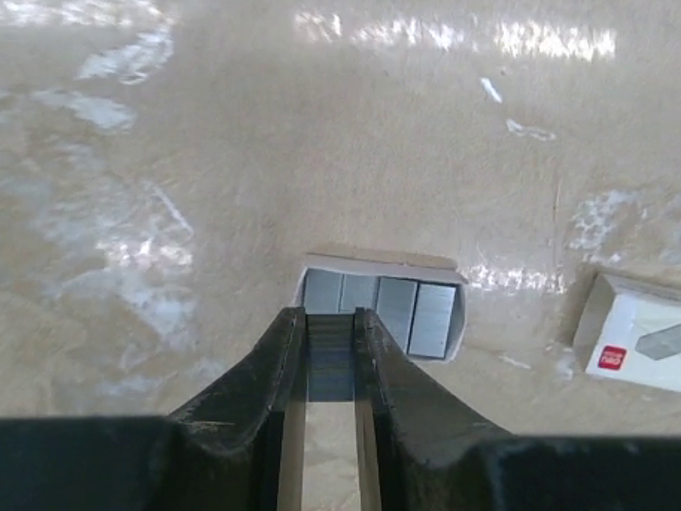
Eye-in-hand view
The staples at pixel (409, 310) lie at a distance from pixel (164, 289) of about 87 mm.
The photo places pixel (425, 140) at a depth of 195 mm.
From the viewpoint of this photo, pixel (188, 24) is 184 mm away.
Comparing how far pixel (532, 501) and pixel (668, 408) are from the camera, the farther is pixel (668, 408).
